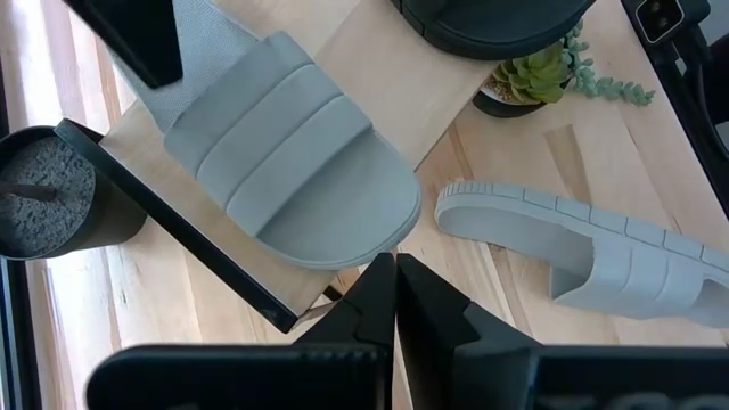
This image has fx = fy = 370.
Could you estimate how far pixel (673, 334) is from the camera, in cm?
34.6
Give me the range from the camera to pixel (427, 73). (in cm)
25.6
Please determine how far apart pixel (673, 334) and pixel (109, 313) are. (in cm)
57.6
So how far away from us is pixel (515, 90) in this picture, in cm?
32.5
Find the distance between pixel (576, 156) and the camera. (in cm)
38.2
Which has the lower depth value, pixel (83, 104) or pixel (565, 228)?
pixel (565, 228)
